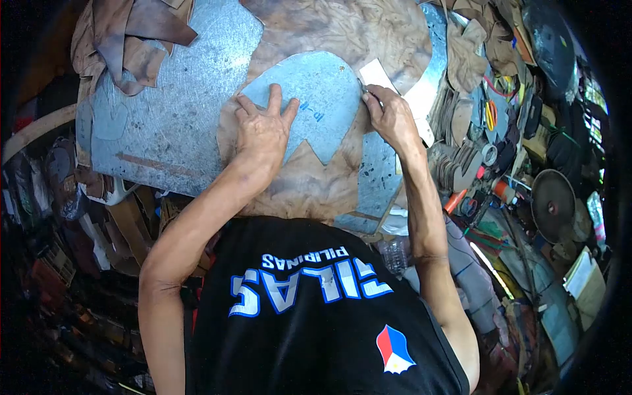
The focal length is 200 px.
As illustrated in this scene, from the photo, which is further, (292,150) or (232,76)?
(292,150)

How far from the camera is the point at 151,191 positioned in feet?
3.99

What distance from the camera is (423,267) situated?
0.32 metres

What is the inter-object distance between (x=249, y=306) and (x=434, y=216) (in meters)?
0.32

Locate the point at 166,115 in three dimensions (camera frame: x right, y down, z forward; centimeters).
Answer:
(-27.2, -15.5, 28.7)

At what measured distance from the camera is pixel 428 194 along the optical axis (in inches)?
11.65

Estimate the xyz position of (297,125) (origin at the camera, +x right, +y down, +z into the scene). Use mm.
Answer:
(-23, -132, 356)

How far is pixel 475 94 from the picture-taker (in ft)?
1.30

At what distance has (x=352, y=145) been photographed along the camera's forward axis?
0.39 m

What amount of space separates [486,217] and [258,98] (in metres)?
1.14

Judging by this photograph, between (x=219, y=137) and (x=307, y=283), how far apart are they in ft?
0.94

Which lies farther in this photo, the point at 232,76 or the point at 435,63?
the point at 435,63

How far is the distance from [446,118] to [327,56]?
1.115 ft

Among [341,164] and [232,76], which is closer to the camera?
[232,76]

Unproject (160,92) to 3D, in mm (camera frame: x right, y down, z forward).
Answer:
(-279, -196, 261)

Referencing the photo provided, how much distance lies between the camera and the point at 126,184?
62.7 centimetres

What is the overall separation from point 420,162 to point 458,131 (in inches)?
10.74

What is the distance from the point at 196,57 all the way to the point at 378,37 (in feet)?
1.12

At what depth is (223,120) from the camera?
32.0 centimetres

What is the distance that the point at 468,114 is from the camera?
1.239 ft

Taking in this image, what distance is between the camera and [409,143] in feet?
0.91
